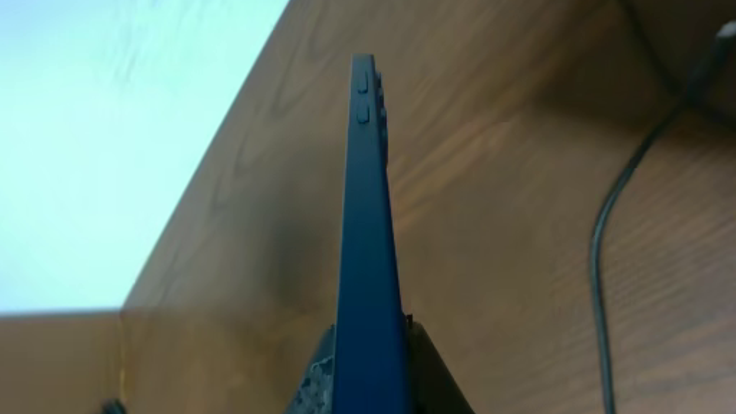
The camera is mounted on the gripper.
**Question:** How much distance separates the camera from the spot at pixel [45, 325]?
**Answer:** 921 mm

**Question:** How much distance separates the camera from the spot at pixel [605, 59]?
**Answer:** 269 mm

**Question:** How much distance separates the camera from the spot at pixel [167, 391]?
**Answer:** 744 mm

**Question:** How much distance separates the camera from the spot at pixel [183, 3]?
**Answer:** 508 mm

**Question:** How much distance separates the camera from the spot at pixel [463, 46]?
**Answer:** 351 mm

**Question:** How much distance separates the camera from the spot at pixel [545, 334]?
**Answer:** 282 mm

